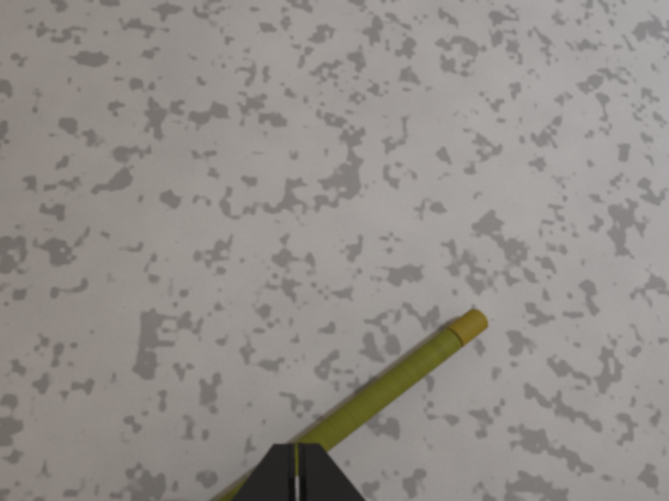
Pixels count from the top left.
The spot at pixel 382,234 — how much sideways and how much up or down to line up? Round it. Right by 3 cm / up by 5 cm
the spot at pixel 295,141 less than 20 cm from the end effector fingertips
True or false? True
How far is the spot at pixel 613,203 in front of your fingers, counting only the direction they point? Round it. Around 7 cm
